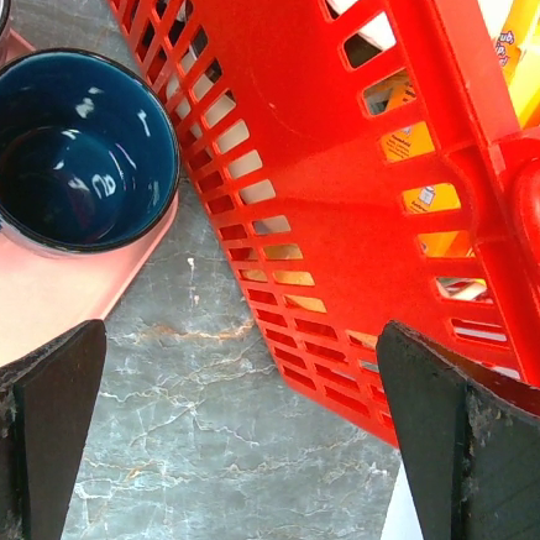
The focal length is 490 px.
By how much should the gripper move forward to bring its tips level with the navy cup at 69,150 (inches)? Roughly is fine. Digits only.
6

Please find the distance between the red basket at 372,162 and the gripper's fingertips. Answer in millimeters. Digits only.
71

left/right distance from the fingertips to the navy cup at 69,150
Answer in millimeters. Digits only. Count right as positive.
-99

